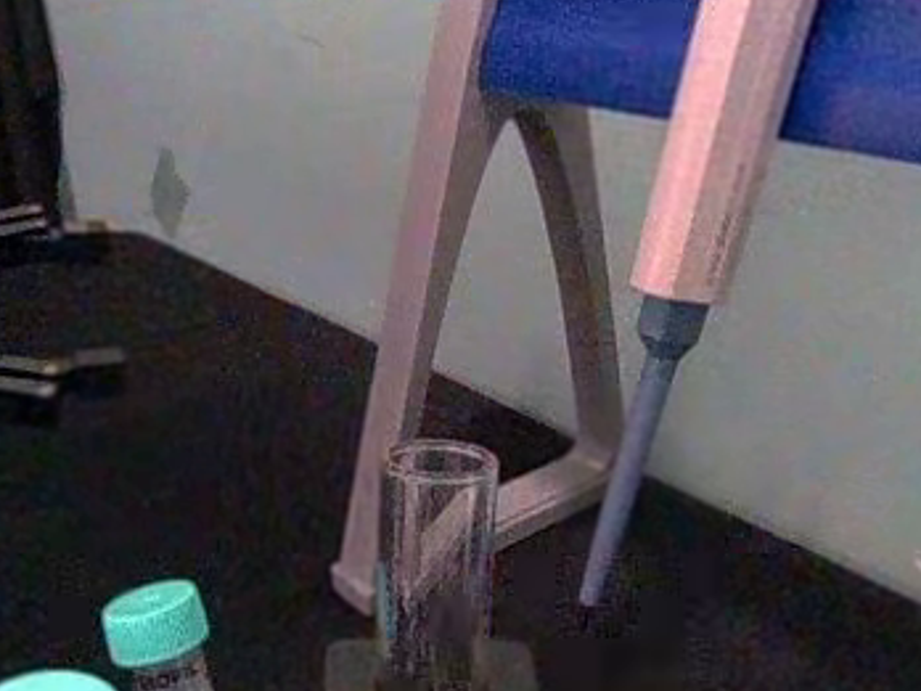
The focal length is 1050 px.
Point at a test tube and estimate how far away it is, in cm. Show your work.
Pixel: (443, 485)
Endpoints: (383, 660), (486, 663)
Size in pixels = sqrt((486 - 383)^2 + (663 - 660)^2) = 103 px
True size: about 1.4 cm
Distance = focal length * true size / size in pixels = 1050 * 1.4 / 103 = 14.3 cm
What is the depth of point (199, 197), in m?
0.814
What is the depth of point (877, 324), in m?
0.406
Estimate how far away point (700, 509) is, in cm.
48.4
